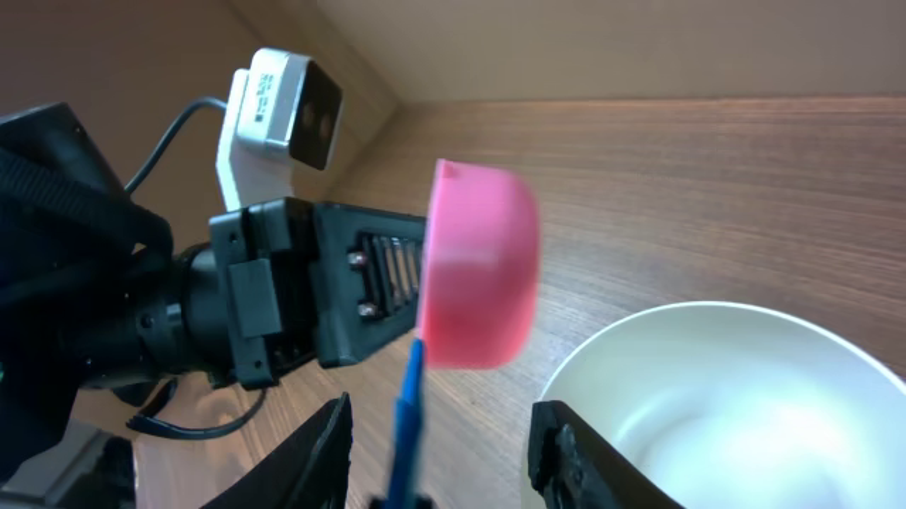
Q: How far left or right of the fingertips is the white bowl @ (743, 405) in mm? Leave out the unit. Count left as positive.
A: -160
Q: how far till the fingertips are even with the white bowl @ (743, 405)
(in mm) Leave out the unit.
A: 120
Q: Range to the pink scoop @ (483, 253) in mm? Leave out the unit.
A: 133
Q: How much lateral travel brings the tool tip in line with the pink scoop @ (483, 253) in mm? Leave out the unit. Count left as positive.
A: -10
Q: wrist view, fingers at the pink scoop @ (483, 253), up or down?
A: up
